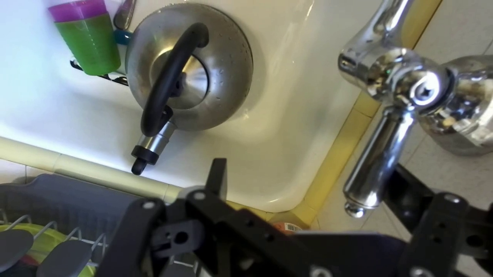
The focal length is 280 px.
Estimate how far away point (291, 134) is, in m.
0.464
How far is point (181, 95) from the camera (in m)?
0.362
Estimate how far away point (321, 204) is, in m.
0.396
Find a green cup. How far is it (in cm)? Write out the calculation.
Position in the image: (93, 50)
Opposite edges: (82, 20), (96, 75)
Apparent size = √((96 − 82)² + (75 − 20)²) = 57 px
Physical size ≈ 8.3 cm
Depth = focal length × physical size / apparent size = 280 × 8.3 / 57 = 40.8 cm
